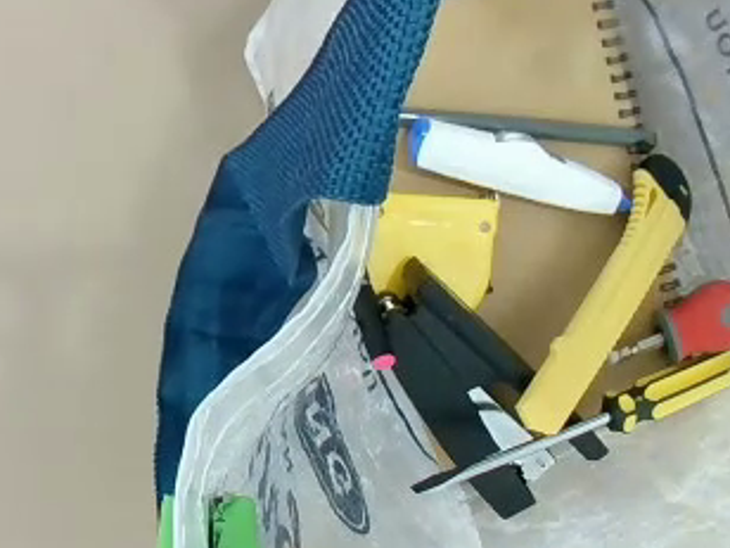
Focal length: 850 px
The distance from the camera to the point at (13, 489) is 329 mm.
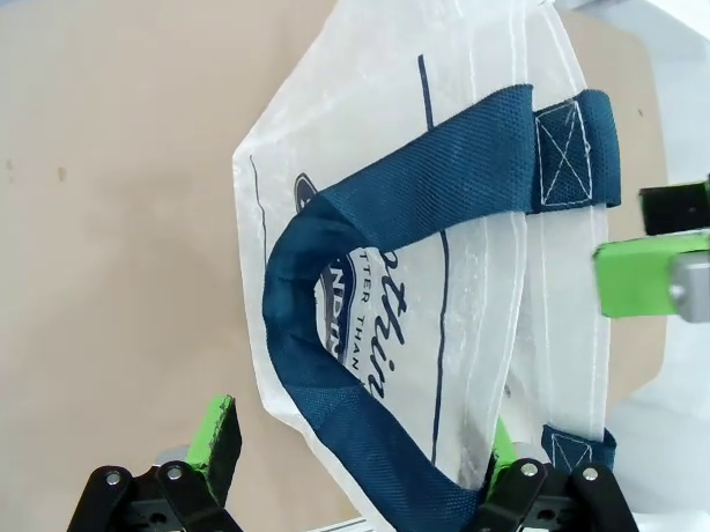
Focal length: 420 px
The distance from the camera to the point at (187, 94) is 331 mm.
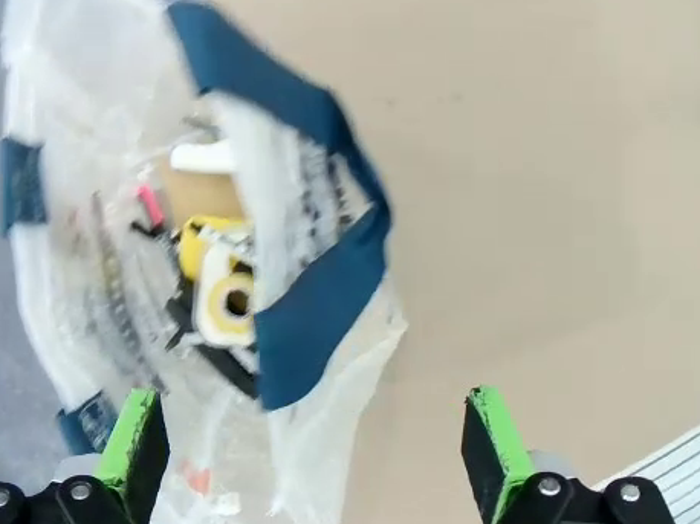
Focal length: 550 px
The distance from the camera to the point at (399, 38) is 466 mm.
